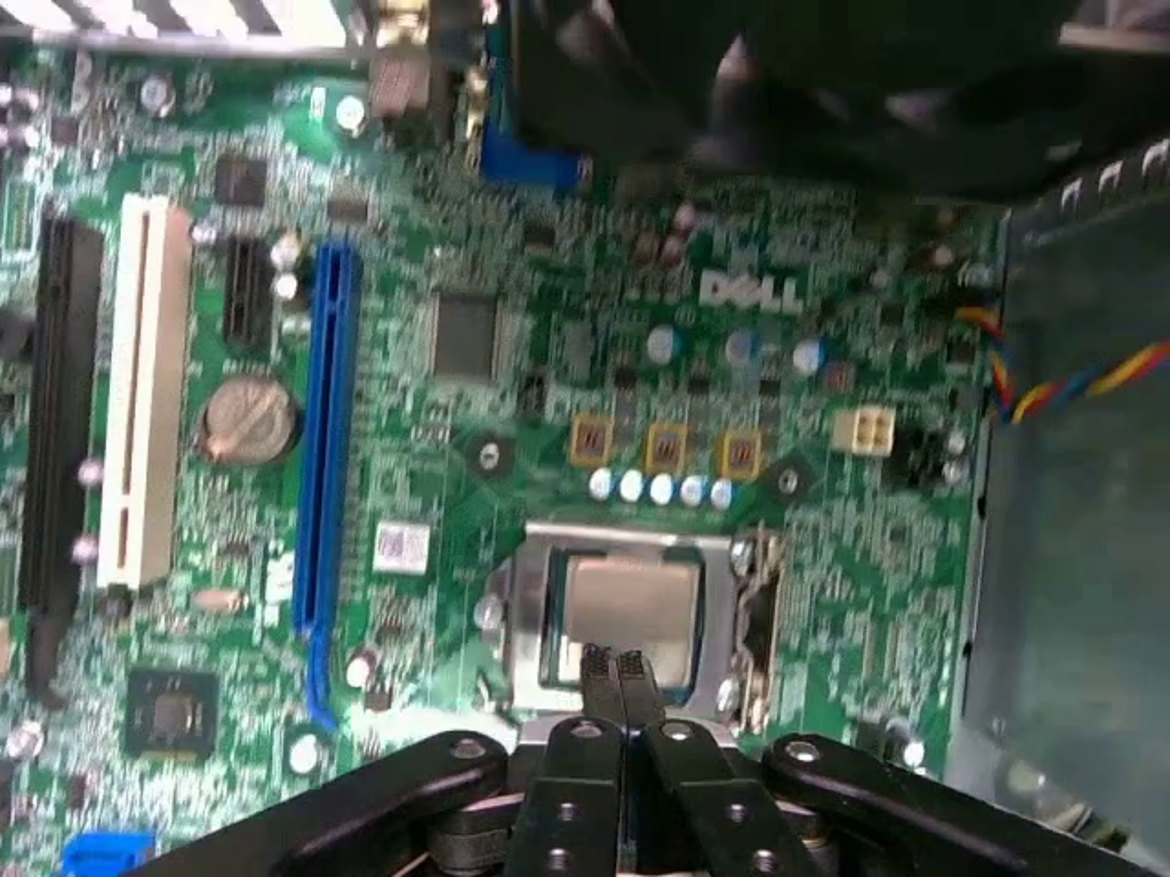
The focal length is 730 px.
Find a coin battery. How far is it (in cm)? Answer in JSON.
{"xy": [249, 417], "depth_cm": 16.9}
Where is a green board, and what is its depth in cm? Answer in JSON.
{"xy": [549, 364], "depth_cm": 17.9}
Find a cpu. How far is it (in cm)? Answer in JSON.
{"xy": [635, 603], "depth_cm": 17.7}
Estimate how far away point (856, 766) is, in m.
0.103
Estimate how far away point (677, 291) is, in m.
0.180
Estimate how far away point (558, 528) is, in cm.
17.8
